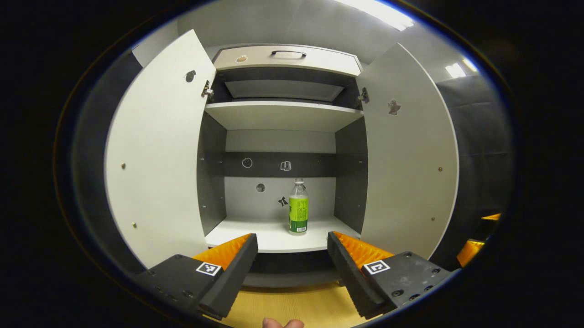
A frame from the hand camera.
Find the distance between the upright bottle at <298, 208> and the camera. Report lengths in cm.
43.9

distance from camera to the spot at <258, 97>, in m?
0.585

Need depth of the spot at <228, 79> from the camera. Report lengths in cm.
40.2

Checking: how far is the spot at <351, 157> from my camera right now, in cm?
49.4

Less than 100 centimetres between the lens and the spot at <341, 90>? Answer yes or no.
yes

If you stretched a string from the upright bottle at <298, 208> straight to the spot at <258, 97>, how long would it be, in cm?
55.7

